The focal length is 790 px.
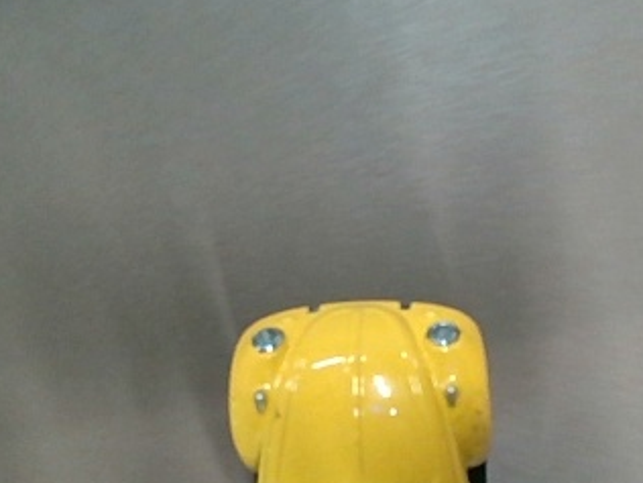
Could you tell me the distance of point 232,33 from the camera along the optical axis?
0.579 ft

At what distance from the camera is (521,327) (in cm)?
17.3

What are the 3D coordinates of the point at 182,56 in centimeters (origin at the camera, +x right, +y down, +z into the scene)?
(-2.9, -3.9, 17.8)

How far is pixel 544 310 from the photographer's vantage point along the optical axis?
0.17 m

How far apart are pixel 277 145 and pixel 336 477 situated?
0.250 ft

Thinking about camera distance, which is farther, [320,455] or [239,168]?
[239,168]

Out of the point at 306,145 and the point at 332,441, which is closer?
the point at 332,441

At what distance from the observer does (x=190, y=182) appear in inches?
7.06

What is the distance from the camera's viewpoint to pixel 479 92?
0.17 metres

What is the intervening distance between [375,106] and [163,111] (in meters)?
0.05

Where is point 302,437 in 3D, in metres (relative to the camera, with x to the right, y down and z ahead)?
(-0.003, 0.033, 0.134)

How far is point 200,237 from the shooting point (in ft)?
0.59

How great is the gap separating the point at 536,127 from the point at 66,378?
0.391 feet

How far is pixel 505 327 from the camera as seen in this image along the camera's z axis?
17.3cm

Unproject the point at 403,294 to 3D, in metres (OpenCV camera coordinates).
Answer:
(0.019, 0.012, 0.175)

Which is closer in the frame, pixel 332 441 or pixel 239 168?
pixel 332 441

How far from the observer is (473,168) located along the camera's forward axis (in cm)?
17.2

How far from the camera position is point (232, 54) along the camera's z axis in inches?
6.96

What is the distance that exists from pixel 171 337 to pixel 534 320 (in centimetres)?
8.2

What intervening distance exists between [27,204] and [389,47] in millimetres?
87
